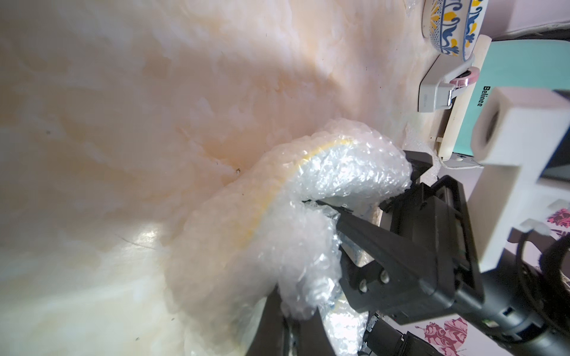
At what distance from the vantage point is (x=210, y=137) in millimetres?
106

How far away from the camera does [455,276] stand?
0.340ft

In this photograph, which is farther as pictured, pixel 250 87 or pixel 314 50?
pixel 314 50

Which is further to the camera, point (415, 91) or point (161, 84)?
point (415, 91)

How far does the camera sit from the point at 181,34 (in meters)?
0.087

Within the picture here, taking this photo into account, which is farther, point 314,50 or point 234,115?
point 314,50

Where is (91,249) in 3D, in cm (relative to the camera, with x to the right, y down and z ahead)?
(-8.3, 3.1, 8.4)

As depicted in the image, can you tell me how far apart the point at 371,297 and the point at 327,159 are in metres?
0.088

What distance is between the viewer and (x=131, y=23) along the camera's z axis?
0.246ft

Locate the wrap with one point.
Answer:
(278, 200)

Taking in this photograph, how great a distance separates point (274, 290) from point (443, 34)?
332mm

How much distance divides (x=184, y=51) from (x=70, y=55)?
38mm

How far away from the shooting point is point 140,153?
8.7 centimetres

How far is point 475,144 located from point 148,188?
17.4 cm

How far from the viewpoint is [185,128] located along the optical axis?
0.097 metres

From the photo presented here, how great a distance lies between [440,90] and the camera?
30.9 centimetres

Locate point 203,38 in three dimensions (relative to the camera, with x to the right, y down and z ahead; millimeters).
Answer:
(-39, -59, 92)

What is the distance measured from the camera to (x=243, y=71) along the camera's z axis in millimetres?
109
